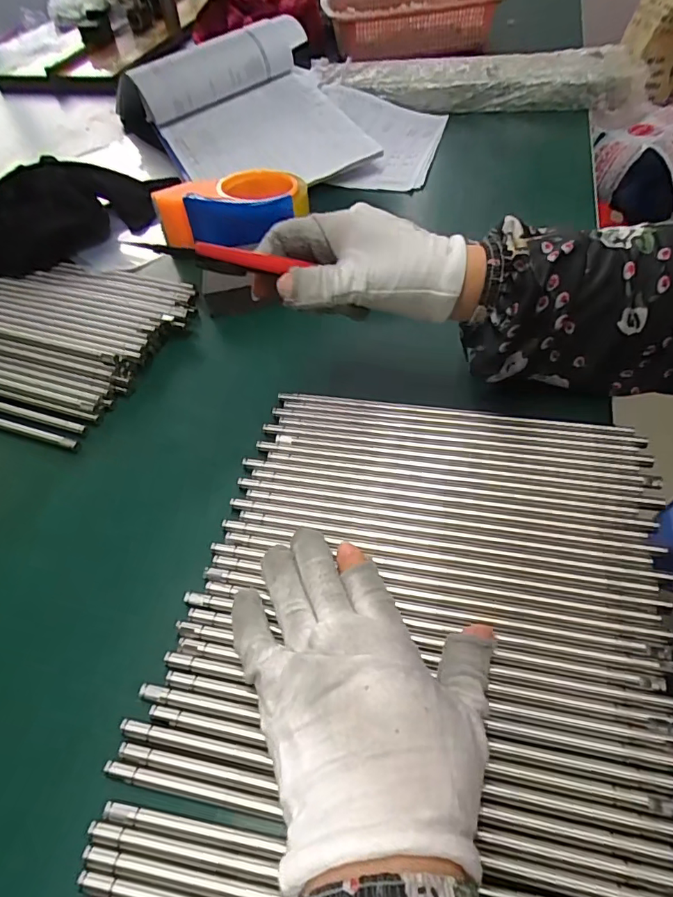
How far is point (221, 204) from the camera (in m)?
0.46
